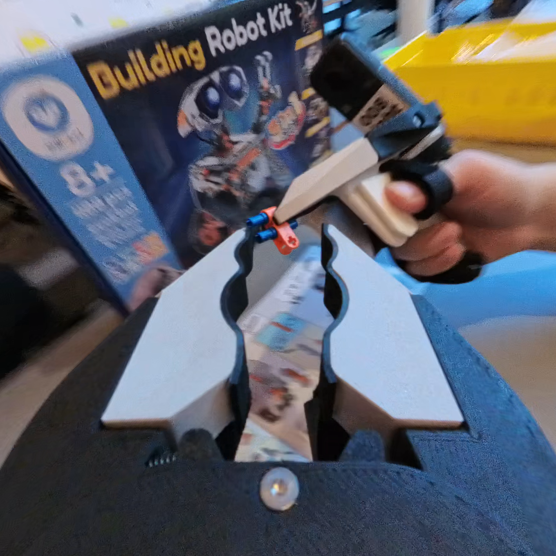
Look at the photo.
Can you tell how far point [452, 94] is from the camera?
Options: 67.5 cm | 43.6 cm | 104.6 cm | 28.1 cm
43.6 cm
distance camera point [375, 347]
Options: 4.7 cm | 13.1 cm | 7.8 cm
7.8 cm
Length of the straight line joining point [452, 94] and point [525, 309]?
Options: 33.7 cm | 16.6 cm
33.7 cm
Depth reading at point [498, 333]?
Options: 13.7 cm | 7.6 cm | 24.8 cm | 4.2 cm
24.8 cm
